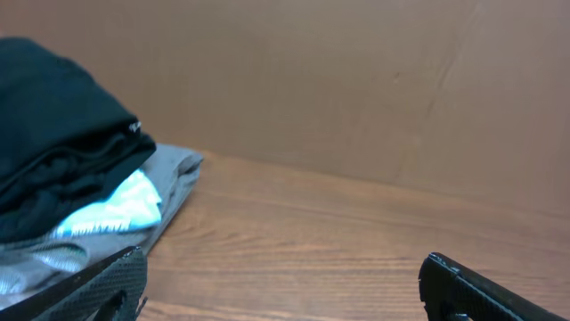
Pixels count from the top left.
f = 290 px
Tell me the along-axis distance from the gripper's tips to the dark fabric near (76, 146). Report lengths in cm. Number only.
18.2
For the dark fabric, what's the left/right correction for the gripper (cm)? Number only. Use signs: + is right.
-20.1
